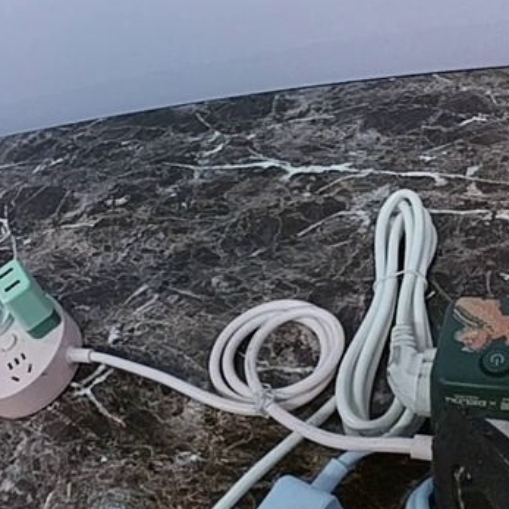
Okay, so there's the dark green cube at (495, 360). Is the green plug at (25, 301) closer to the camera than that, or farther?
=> Farther.
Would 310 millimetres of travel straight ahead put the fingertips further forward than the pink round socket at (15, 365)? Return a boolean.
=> True
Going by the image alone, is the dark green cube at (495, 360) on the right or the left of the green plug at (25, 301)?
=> Right.
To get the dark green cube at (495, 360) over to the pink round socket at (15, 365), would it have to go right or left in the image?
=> Left.
